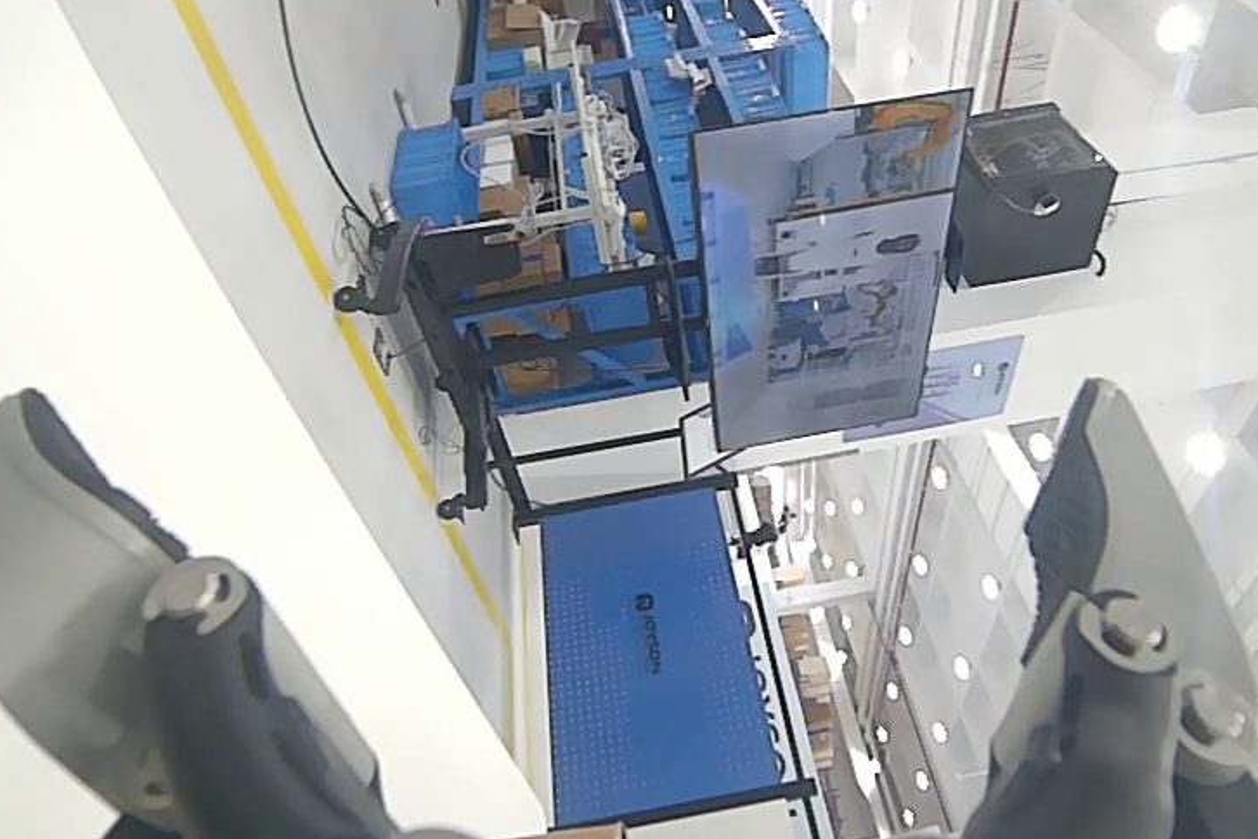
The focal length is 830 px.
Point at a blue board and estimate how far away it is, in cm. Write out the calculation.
Location: (648, 647)
Edge pixels: (608, 506), (670, 807)
Span in pixels = sqrt((670 - 608)**2 + (807 - 506)**2) = 307 px
Actual span ~ 145.0 cm
Depth = focal length * actual span / span in pixels = 830 * 145.0 / 307 = 392.0 cm
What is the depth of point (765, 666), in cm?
363.0
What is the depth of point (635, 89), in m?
3.817
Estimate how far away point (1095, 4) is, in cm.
500.6
